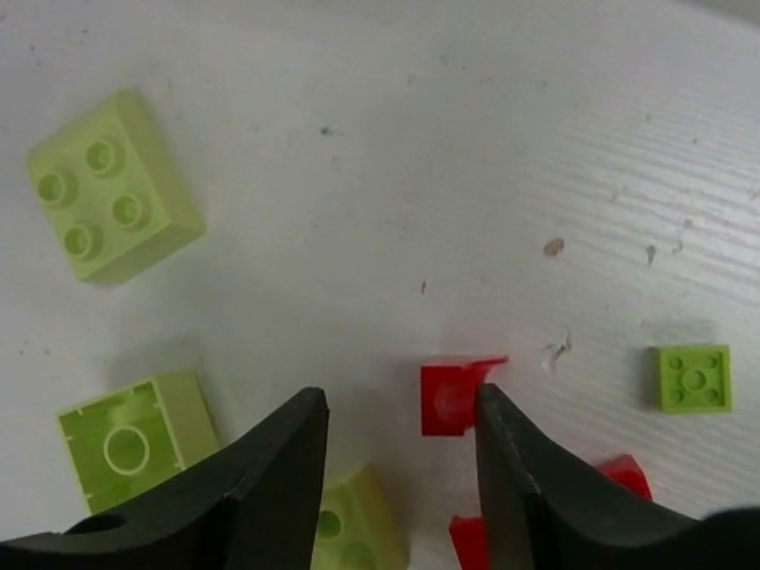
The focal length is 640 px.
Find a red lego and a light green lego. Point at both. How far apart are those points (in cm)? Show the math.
Red lego: at (449, 380), depth ≈ 14.7 cm
Light green lego: at (114, 198), depth ≈ 16.4 cm
Gap in the image plane ≈ 9.6 cm
Depth gap = 16.4 - 14.7 = 1.7 cm
Distance = √(gap in the image plane² + depth gap²) = √(9.6² + 1.7²) = 9.7 cm
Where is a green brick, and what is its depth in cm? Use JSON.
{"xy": [359, 562], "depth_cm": 15.7}
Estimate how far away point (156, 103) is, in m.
0.19
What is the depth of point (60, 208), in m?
0.17
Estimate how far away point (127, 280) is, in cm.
18.8
